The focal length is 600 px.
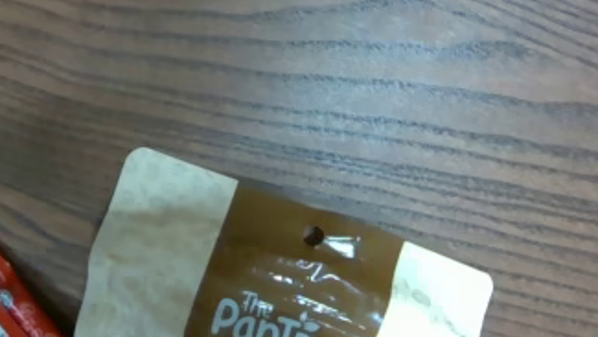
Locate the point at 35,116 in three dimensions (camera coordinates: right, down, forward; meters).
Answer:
(-0.101, -0.020, 0.220)

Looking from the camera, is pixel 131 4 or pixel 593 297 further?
pixel 593 297

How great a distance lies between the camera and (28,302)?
21.7 centimetres

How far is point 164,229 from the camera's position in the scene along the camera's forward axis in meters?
0.222

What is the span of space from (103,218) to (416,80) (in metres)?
0.133

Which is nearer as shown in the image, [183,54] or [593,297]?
[183,54]

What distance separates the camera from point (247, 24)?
227 mm

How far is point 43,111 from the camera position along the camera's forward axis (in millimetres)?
220

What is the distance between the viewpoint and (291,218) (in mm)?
229

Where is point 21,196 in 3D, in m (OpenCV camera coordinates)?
(-0.109, 0.011, 0.222)

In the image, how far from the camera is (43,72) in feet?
0.716

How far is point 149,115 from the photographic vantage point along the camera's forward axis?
22.6 centimetres

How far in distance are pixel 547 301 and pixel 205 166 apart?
0.151 meters

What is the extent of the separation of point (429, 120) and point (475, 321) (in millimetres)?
83

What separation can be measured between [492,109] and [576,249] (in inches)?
2.69

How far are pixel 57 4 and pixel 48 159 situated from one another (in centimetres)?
5.8

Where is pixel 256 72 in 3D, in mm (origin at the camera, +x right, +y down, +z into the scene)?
(-17, -36, 230)

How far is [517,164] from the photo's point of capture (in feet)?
0.814

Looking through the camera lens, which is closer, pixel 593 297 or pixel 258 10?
pixel 258 10

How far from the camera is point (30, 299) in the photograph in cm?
21.9

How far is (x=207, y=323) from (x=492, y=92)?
14.0 centimetres
